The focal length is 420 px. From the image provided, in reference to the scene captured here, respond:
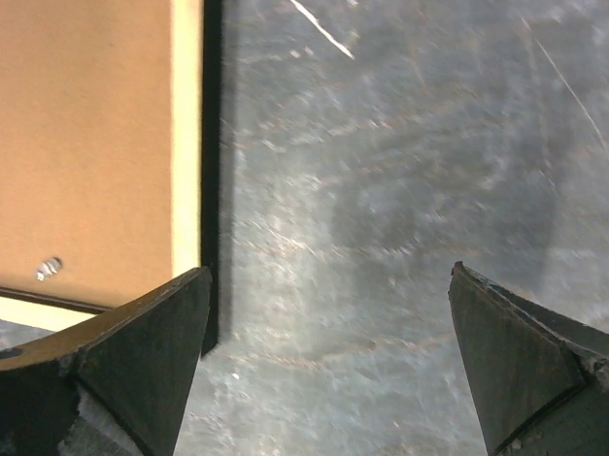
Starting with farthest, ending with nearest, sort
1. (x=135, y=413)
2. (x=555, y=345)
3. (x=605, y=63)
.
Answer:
(x=605, y=63), (x=135, y=413), (x=555, y=345)

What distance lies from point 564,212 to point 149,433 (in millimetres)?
173

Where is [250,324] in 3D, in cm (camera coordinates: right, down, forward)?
(-2.9, 5.3, 23.1)

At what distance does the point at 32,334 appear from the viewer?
288mm

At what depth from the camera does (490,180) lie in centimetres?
18.0

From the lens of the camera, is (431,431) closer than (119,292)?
Yes

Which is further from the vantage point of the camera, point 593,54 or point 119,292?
point 119,292

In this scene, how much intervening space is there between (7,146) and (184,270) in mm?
141

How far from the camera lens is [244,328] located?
0.23m

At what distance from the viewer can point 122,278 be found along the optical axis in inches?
9.79

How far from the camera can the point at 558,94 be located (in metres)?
0.17

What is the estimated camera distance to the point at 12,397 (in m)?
0.06

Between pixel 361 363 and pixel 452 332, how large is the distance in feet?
0.16

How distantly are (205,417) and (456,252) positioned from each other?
174 mm

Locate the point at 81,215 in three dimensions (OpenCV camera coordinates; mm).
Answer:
(-130, -7, 254)

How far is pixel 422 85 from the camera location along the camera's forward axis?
184mm

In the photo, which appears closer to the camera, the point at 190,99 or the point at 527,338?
the point at 527,338

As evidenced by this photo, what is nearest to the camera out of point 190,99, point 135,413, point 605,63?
point 135,413

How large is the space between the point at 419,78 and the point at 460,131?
0.100 ft

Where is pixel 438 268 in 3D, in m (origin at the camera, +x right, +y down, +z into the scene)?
(0.063, 0.019, 0.193)

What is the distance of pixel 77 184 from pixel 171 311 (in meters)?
0.17

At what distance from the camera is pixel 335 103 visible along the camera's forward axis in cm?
19.8

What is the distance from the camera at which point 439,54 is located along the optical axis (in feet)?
0.59
